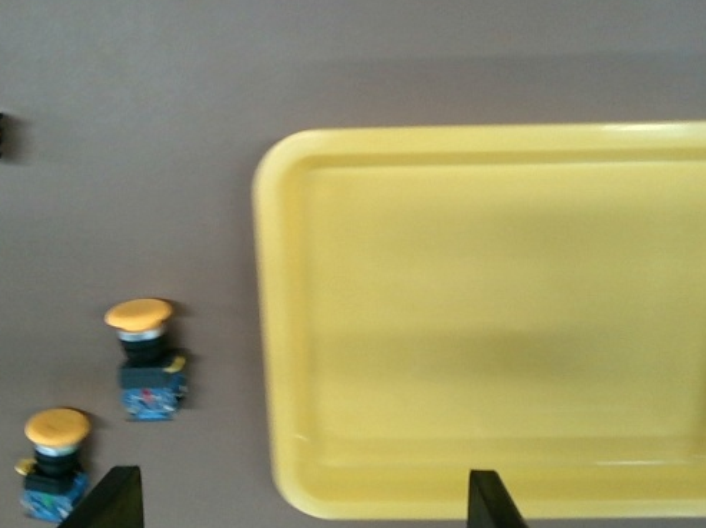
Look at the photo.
**Along the direction of approach, how far does the yellow tray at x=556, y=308 lie ahead of the tips, in inches?**
8.0 inches

**In which lateral direction, left or right, does the yellow tray sit relative to the gripper?**
right

**Tell me whether the hand should shift up or down, as the wrist camera sees it, to point at the yellow tray.**
up

